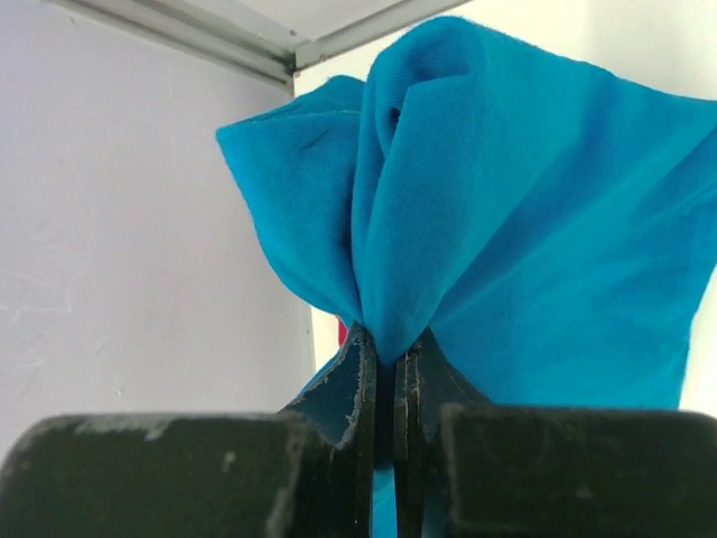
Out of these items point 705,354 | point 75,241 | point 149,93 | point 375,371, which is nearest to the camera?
point 375,371

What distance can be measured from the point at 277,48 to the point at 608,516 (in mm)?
523

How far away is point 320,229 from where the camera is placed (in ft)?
0.419

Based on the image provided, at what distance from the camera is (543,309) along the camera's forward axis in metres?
0.202

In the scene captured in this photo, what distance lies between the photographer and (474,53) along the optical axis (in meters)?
0.119

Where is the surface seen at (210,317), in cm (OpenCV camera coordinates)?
(-13.2, 4.4, 44.9)

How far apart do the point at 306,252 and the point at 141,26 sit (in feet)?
1.235

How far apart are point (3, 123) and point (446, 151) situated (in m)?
0.341

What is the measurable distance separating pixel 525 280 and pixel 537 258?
10 millimetres

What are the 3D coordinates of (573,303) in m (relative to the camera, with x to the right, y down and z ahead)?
(0.100, 0.016, 0.217)

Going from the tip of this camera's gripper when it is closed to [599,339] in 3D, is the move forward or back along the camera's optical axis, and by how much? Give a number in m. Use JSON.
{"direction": "forward", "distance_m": 0.085}

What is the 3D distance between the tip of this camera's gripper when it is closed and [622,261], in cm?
15.0

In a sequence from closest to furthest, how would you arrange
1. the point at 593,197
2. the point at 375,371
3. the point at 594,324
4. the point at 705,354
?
the point at 375,371, the point at 593,197, the point at 594,324, the point at 705,354

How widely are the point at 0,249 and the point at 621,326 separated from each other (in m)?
0.381

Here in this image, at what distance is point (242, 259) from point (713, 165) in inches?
15.23

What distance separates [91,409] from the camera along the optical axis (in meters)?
0.368

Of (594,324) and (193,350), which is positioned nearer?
(594,324)

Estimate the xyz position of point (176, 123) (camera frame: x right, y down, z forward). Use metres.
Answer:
(-0.155, -0.125, 0.432)

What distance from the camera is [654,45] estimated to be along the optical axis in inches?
11.21

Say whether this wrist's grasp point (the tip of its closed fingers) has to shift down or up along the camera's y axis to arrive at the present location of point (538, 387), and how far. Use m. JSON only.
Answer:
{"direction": "down", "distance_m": 0.034}

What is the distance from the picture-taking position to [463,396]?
85 mm

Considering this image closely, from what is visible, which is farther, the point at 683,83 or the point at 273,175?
the point at 683,83

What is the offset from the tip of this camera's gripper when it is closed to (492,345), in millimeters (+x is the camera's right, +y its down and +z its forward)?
(40, 11, 33)

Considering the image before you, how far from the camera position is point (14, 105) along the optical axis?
0.341m

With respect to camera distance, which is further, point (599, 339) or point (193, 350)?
point (193, 350)

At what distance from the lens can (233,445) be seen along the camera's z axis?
3.3 centimetres

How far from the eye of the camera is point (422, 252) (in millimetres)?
117
